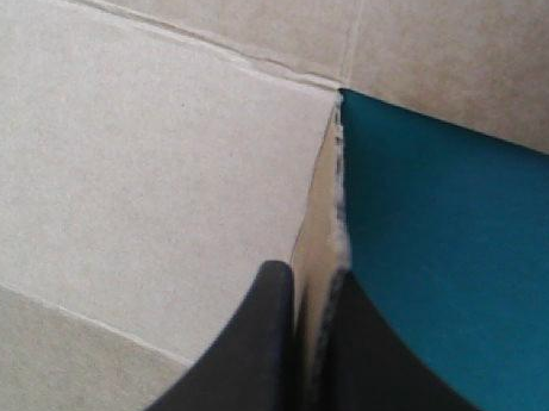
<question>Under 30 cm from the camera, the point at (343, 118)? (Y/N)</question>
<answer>Y</answer>
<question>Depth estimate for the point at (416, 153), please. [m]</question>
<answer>0.15 m</answer>
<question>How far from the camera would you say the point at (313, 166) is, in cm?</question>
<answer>16 cm</answer>
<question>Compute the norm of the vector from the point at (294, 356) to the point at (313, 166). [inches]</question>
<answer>3 in</answer>
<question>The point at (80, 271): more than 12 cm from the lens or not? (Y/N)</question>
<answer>Y</answer>
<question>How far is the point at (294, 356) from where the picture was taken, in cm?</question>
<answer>10 cm</answer>
